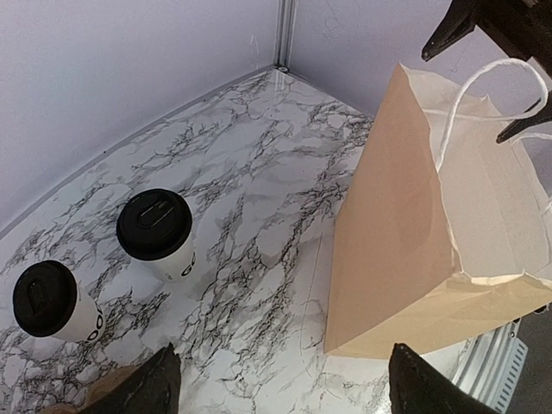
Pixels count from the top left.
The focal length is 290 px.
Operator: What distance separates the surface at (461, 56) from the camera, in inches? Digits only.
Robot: 18.0
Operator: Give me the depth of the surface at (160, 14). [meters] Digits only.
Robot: 0.431
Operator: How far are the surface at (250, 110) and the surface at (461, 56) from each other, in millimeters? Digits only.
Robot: 468
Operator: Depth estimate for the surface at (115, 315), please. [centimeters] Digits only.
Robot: 33.8
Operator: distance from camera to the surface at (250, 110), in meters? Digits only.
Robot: 0.604
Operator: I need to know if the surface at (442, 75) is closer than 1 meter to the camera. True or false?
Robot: true
